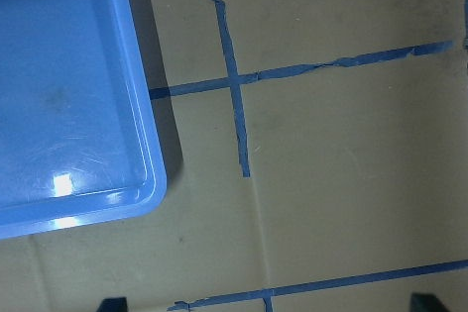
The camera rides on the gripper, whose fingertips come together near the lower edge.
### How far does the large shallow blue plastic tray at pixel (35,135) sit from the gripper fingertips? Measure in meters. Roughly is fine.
Around 0.39 meters to the large shallow blue plastic tray at pixel (35,135).

